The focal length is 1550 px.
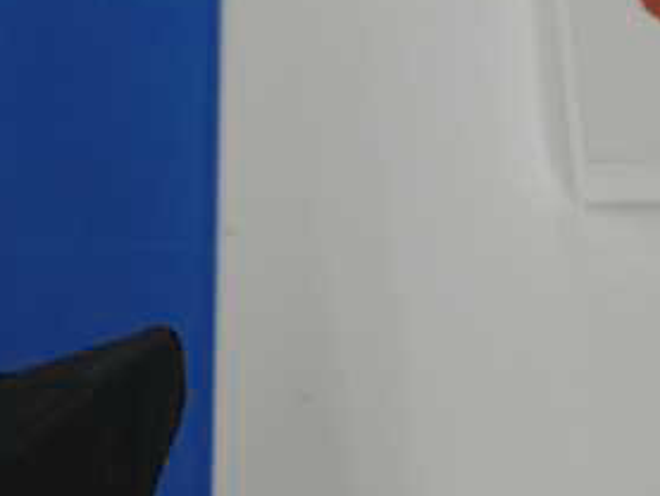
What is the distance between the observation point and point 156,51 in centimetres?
39.4

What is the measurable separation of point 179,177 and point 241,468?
8.3 centimetres

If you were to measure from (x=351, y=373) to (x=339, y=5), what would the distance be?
108mm

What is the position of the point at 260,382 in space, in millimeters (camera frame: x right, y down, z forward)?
(-15, 29, 332)

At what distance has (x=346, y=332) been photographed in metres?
0.340

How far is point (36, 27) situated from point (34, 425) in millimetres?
299

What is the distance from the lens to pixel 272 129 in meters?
0.373

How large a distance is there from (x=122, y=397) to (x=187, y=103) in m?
0.257

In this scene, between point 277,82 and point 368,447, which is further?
point 277,82

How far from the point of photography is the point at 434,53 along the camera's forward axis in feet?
1.268

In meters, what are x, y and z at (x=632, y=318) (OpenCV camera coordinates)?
(0.067, 0.016, 0.341)

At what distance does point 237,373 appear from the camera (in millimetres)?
334

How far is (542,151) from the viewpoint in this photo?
0.369m

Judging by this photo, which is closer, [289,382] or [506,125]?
[289,382]

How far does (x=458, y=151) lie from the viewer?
1.210ft

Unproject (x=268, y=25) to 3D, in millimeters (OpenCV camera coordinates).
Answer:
(-15, -56, 392)

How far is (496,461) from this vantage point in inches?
12.64

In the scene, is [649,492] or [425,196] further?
[425,196]

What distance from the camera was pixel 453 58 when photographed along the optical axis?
0.386 metres

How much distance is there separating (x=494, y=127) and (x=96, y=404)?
259mm
